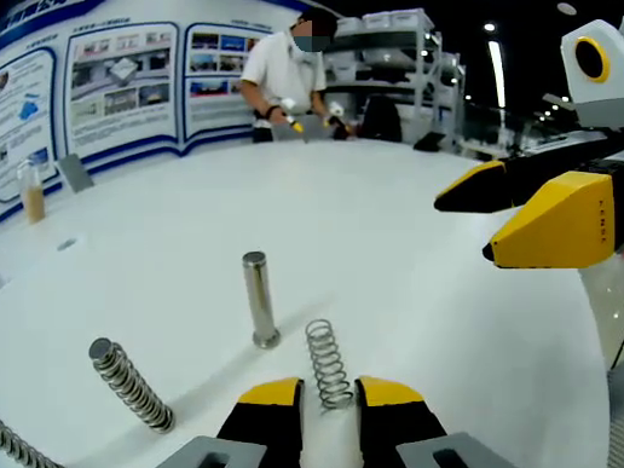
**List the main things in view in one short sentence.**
A white table holds metal pins and springs, with yellow and black grippers nearby and a person, wall posters and shelves behind.

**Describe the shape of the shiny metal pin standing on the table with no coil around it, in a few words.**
Slim cylinder with a flared base

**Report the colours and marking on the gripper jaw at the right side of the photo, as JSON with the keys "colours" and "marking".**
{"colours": ["yellow", "black"], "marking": "small dark characters"}

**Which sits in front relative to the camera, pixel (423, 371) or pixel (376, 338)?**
Pixel (423, 371).

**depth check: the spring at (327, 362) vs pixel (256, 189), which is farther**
Pixel (256, 189).

